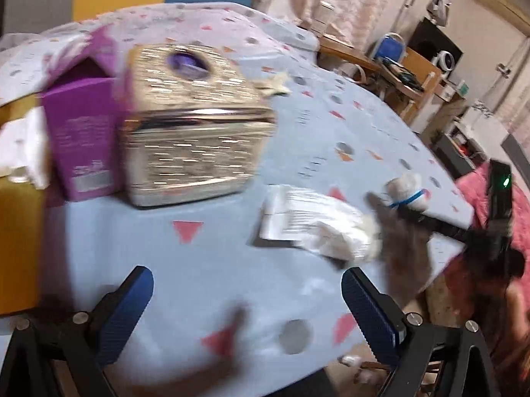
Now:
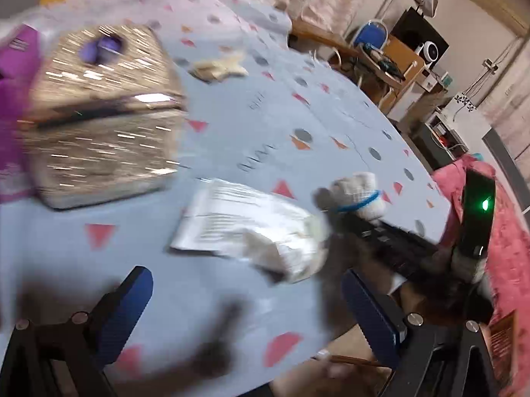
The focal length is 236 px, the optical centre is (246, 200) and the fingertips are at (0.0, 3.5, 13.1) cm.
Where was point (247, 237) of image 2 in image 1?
[320, 229]
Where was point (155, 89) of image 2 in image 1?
[251, 103]
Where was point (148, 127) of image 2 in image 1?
[247, 135]
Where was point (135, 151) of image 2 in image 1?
[230, 155]
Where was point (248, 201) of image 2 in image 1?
[316, 201]
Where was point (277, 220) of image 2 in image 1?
[341, 216]
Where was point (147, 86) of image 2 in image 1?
[245, 100]
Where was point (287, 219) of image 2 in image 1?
[348, 215]
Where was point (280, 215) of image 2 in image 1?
[342, 212]
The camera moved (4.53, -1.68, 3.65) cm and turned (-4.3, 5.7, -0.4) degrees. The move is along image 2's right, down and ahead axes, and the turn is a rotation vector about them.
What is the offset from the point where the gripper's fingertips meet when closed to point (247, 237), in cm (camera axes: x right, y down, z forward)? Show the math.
Same point in image 1: (320, 229)
Lens distortion: small
Corrected for the turn = (320, 229) rotated by (4.3, -5.7, 0.4) degrees = (294, 211)
Shift in x = 294 - 247 = 47 px
Pixels from centre = 294 - 246 = 48 px
Depth = (focal length * move right - pixels from centre * move ahead) / shift = (236 * 4.53 - 48 * 3.65) / 47 = (1069.08 - 175.2) / 47 = 893.88 / 47 = 19.0 cm
Right of the camera = (x - centre x) * depth / focal length = (247 - 246) * 19.0 / 236 = 0.1 cm
Down from the camera = (y - centre y) * depth / focal length = (237 - 200) * 19.0 / 236 = 3.0 cm
From the fingertips = (right, down, depth) - fingertips = (0.1, 3.0, 19.0) - (0.0, 3.5, 13.1) = (0.1, -0.5, 5.9) cm
Between the fingers? no
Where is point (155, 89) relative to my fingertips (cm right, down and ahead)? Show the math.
Same point in image 1: (251, 103)
Lens distortion: too large to triangulate
Depth by eye ≈ 12.9 cm
Right of the camera ≈ -5.8 cm
Down from the camera ≈ -7.0 cm
From the fingertips = (right, down, depth) - fingertips = (-5.8, -7.0, 12.9) - (0.0, 3.5, 13.1) = (-5.8, -10.5, -0.2) cm
Between the fingers? no
